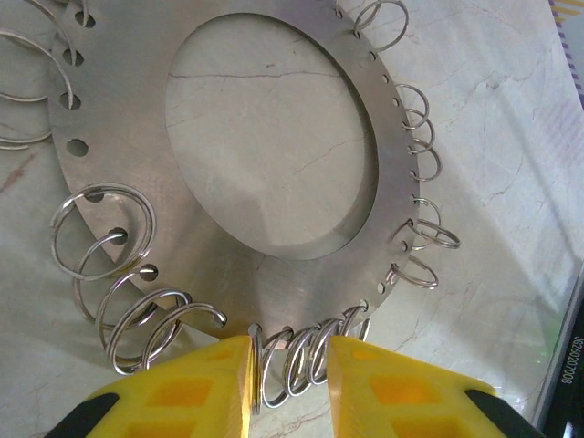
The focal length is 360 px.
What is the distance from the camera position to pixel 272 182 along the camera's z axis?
0.122 meters

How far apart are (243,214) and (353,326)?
5.6 centimetres

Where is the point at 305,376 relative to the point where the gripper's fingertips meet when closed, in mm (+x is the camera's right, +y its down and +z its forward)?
(5, 17, 27)

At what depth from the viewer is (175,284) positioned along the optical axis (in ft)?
0.318

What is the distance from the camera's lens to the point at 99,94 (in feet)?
0.304

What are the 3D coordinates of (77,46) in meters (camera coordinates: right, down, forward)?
(-0.054, -0.045, 0.091)

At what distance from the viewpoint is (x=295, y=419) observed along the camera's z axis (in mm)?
115

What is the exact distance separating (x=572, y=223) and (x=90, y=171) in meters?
0.359

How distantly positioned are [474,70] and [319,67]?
0.139 m

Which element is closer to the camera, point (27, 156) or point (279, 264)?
point (27, 156)

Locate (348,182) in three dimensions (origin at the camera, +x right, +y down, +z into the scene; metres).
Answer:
(0.025, -0.015, 0.144)

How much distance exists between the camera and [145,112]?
99mm

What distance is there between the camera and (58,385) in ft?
0.262

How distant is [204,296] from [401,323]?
92mm

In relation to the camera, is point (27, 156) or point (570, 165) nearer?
point (27, 156)

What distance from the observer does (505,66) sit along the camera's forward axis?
0.841ft

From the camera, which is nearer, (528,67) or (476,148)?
(476,148)

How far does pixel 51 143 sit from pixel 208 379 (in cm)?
6.6

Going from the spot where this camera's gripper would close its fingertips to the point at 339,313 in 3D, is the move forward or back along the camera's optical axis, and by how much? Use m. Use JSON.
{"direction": "forward", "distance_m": 0.032}

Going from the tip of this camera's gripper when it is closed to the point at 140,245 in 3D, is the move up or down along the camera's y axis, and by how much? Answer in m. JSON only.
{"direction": "up", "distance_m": 0.028}

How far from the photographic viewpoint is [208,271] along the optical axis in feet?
0.338

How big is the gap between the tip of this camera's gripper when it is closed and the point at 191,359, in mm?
27

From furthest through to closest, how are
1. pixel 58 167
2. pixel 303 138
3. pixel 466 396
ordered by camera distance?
1. pixel 303 138
2. pixel 58 167
3. pixel 466 396

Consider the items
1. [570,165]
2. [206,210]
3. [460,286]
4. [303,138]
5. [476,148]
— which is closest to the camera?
[206,210]

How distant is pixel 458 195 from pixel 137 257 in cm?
16.7

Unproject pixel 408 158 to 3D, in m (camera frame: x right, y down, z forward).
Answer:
(0.057, -0.029, 0.168)

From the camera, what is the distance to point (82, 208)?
87 mm
